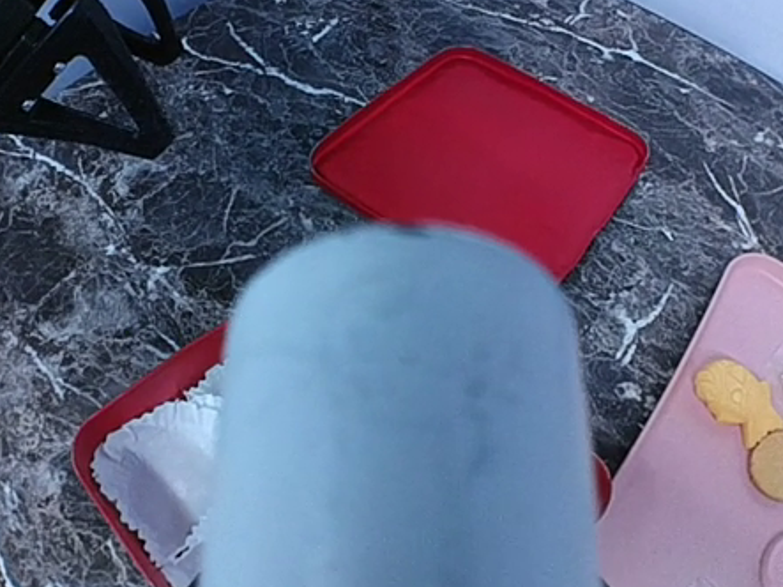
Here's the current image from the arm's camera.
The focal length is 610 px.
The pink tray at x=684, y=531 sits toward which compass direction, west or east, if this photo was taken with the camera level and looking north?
east
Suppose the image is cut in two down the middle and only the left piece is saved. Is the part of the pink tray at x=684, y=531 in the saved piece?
no
